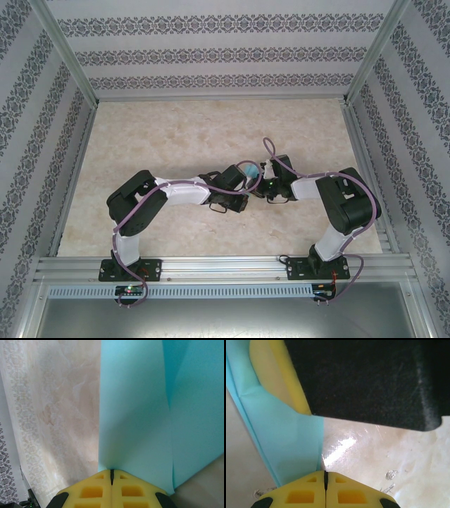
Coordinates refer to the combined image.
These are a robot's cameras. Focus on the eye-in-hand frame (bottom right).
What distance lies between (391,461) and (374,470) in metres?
0.01

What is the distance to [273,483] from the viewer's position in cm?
8.5

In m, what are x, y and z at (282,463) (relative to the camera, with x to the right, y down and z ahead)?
(-0.029, 0.021, 0.086)

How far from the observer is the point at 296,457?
0.293 ft

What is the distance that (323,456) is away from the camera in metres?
0.10

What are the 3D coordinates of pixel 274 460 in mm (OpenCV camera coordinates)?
(-33, 19, 84)

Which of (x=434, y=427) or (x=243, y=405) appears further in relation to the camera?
(x=243, y=405)

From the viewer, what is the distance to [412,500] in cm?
13.1

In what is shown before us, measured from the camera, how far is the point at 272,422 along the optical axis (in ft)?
0.27

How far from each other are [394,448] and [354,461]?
0.107 feet

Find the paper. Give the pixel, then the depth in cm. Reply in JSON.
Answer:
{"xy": [289, 439], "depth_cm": 8.7}

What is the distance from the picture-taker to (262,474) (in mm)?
82

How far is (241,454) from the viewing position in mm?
77

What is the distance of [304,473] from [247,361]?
0.06 m

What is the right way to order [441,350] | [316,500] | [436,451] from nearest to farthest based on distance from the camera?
[441,350] < [316,500] < [436,451]

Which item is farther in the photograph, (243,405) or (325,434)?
(325,434)

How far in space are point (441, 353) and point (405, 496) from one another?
0.12 metres

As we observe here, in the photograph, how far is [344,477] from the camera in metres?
0.08
